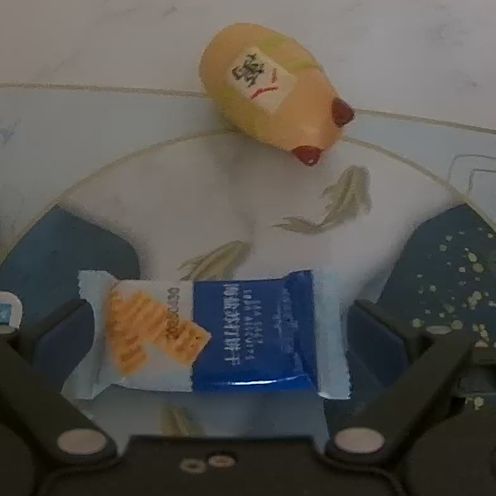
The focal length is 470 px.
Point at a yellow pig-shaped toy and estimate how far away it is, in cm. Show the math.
Pixel: (262, 79)
Opposite edges: (243, 131), (305, 49)
Apparent size = √((305 − 243)² + (131 − 49)²) = 103 px
Real size ≈ 4.6 cm
Depth = focal length × real size / apparent size = 470 × 4.6 / 103 = 21.0 cm
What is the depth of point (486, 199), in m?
0.203
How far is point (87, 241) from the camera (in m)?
0.198
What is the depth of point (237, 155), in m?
0.225
